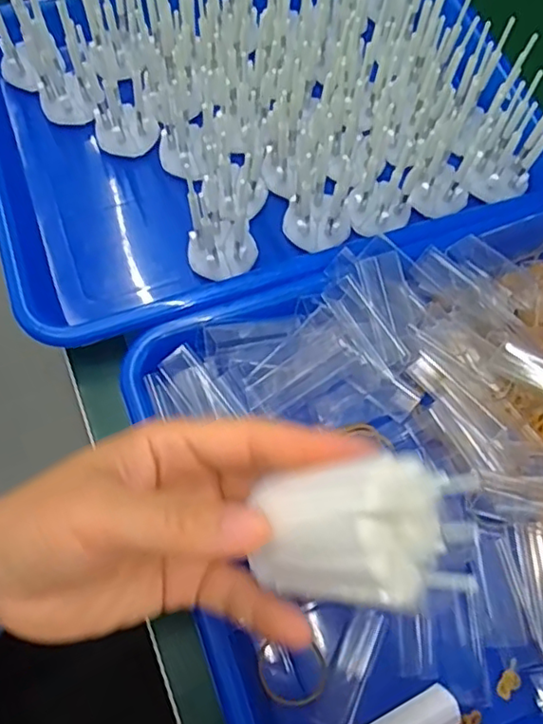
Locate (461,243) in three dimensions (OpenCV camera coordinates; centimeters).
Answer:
(10.4, -6.5, 34.0)

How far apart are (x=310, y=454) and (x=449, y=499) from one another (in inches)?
4.83

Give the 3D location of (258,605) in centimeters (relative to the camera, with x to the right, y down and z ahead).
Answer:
(-0.4, 8.3, 21.0)

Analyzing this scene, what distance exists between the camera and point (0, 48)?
1.310 ft

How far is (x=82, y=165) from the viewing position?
0.394 meters

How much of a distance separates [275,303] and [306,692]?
0.187m

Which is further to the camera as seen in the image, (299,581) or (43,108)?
(43,108)

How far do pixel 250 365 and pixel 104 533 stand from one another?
153 mm

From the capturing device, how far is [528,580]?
0.962 ft

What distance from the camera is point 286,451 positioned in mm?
212

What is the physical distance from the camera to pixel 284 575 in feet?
0.656

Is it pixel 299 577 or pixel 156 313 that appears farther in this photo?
pixel 156 313

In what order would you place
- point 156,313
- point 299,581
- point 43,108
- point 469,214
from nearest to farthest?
1. point 299,581
2. point 156,313
3. point 469,214
4. point 43,108

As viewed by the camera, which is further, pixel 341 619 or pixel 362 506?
pixel 341 619

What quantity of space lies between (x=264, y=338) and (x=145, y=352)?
0.062 meters

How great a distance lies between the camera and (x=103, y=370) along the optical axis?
34.2cm

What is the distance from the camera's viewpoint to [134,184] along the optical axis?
384mm

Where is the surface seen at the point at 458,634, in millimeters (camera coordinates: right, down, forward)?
(85, 124, 282)

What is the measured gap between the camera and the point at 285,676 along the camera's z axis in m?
0.280

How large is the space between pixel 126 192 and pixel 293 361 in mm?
155

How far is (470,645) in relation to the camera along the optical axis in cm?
28.1

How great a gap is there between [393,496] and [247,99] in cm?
29.1

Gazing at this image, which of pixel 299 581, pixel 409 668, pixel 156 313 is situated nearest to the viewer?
pixel 299 581
